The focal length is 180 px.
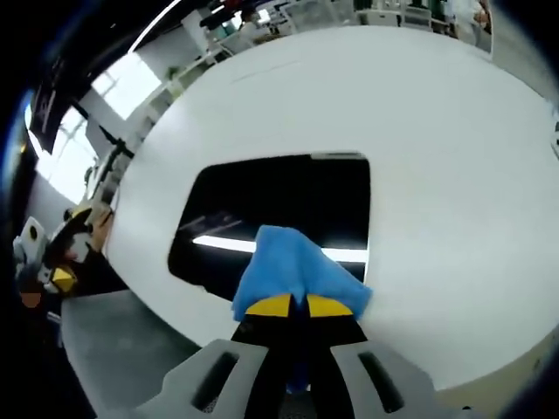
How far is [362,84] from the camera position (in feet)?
0.75

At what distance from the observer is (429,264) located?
0.359 feet

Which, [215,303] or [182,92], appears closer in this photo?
[215,303]

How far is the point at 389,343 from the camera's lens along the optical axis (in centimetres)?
9.6

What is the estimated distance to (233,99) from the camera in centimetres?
35.3

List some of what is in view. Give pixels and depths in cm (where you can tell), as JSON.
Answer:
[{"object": "mirror", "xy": [289, 195]}, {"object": "white round tabletop", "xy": [437, 131], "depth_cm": 15.0}]

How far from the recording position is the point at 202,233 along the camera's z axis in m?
0.20

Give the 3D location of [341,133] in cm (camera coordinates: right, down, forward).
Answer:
(6.1, -9.2, 19.3)

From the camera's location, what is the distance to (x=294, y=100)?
0.26m

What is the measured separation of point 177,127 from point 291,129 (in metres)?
0.41

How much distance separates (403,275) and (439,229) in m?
0.05

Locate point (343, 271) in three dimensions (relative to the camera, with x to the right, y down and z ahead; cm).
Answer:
(3.6, 3.9, 11.4)

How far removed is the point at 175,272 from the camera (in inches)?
7.34

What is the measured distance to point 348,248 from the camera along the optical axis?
134 mm

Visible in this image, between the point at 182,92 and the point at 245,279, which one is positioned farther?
the point at 182,92

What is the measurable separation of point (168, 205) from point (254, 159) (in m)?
0.17

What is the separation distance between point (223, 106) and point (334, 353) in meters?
0.46

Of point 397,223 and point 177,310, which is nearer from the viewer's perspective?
point 397,223
